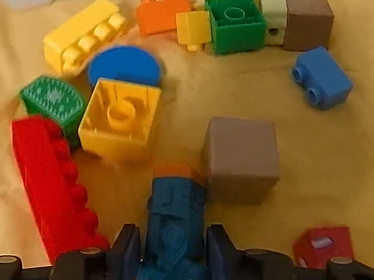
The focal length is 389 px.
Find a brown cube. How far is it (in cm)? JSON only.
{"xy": [242, 160], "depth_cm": 15.8}
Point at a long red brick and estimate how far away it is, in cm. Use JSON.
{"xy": [54, 189], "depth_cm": 15.1}
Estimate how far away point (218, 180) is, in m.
0.158
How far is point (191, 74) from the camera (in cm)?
21.5
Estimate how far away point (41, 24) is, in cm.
24.1
